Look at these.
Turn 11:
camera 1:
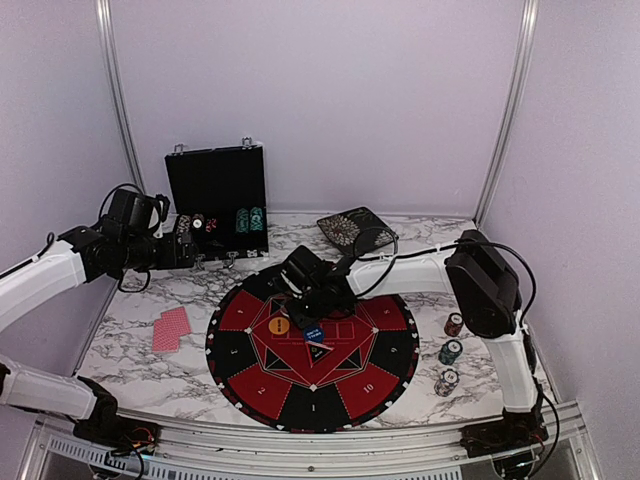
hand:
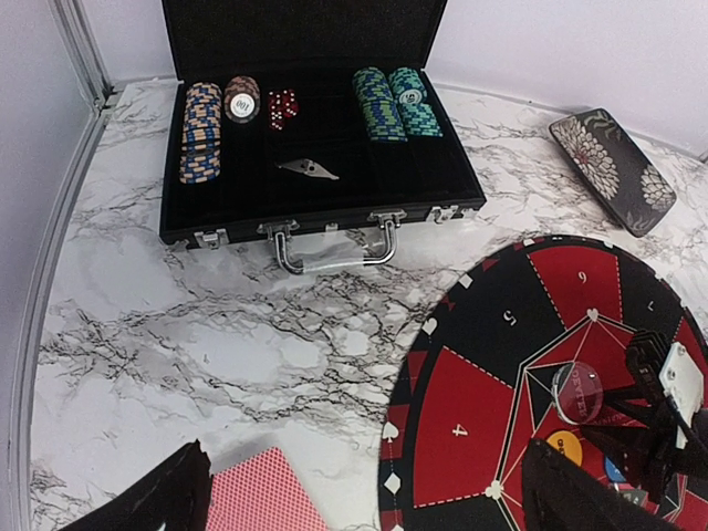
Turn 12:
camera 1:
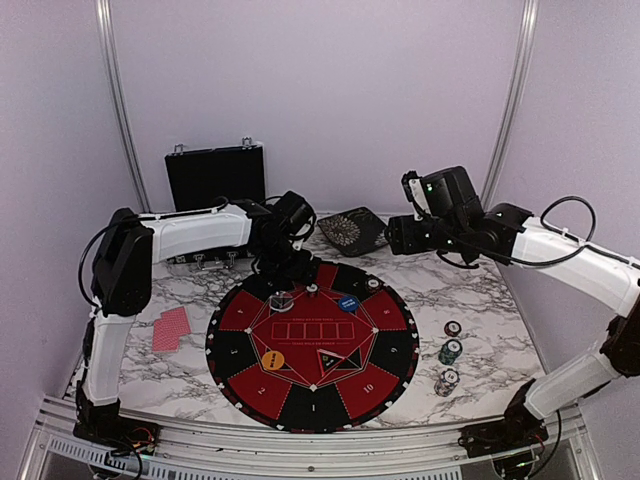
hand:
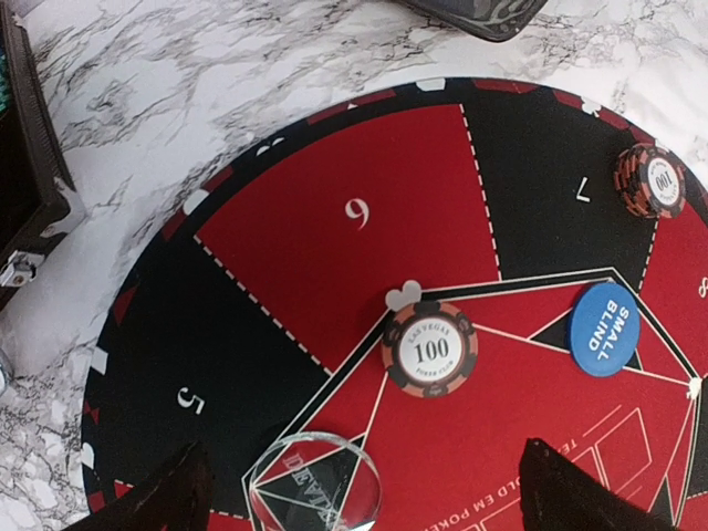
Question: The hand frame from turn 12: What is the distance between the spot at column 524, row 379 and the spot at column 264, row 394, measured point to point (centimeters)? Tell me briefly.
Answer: Looks like 12.1 centimetres.

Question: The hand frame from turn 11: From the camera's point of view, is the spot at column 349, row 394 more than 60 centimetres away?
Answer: No

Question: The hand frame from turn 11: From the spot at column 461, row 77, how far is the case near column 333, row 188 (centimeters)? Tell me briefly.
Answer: Roughly 28.0 centimetres in a straight line.

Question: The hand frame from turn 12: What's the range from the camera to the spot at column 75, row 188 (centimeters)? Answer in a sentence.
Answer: That's 15.7 centimetres.

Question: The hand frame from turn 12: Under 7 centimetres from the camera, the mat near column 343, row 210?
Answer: No

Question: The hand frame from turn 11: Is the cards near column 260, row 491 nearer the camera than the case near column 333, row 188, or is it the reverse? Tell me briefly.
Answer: The cards, I think.

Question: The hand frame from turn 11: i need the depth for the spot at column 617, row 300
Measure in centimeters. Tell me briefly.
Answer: 35.7 centimetres.

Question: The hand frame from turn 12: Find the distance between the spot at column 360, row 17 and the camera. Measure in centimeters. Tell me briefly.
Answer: About 17.1 centimetres from the camera.

